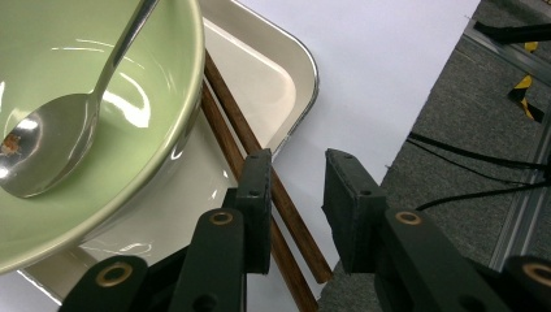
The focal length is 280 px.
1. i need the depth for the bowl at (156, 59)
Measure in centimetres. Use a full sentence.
Along the camera's viewing axis, the bowl at (156, 59) is 12.4 cm out.
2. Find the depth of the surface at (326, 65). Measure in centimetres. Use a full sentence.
The distance between the lens and the surface at (326, 65) is 16.4 cm.
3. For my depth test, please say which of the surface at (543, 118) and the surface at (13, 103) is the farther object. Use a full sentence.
Of the surface at (543, 118) and the surface at (13, 103), the one sitting further away is the surface at (543, 118).
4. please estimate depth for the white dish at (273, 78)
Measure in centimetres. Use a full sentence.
Seen from the camera, the white dish at (273, 78) lies at a depth of 15.5 cm.
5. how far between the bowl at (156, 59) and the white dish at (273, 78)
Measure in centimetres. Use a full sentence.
As the crow flies, the bowl at (156, 59) to the white dish at (273, 78) is 6.0 cm.
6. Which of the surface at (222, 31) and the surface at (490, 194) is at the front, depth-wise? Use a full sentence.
Measured from the camera, the closer of the surface at (222, 31) and the surface at (490, 194) is the surface at (222, 31).
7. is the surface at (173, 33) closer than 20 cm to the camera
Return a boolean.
true
